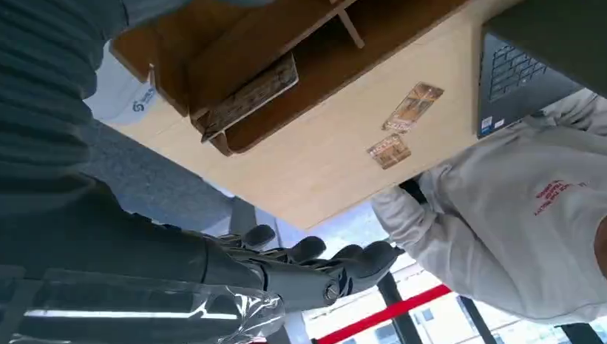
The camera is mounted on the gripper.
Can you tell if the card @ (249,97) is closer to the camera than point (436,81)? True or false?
true
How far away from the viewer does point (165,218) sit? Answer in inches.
74.7 in
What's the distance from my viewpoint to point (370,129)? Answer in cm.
46.0 cm
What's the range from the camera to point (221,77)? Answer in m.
0.187 m
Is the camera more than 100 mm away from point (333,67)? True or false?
true
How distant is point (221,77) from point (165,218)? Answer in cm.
190.2 cm
